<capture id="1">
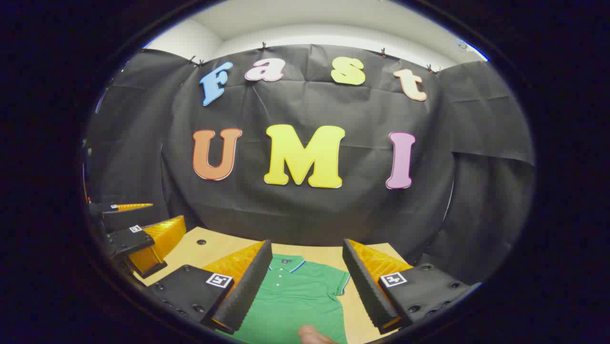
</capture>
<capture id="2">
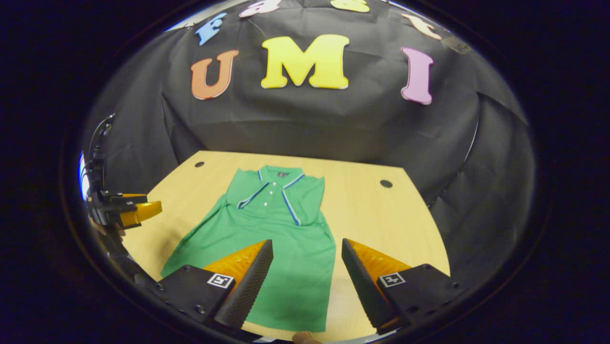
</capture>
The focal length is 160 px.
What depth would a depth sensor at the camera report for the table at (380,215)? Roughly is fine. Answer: 40 centimeters
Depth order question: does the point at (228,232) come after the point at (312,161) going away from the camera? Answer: no
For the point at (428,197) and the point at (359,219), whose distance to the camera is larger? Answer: the point at (428,197)
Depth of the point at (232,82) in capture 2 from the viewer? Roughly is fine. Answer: 51 centimeters
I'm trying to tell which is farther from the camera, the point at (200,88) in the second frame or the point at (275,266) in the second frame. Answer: the point at (200,88) in the second frame
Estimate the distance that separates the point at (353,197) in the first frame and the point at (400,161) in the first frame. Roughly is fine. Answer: 31 centimeters
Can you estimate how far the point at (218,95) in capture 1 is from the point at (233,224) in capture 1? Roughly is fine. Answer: 81 centimeters
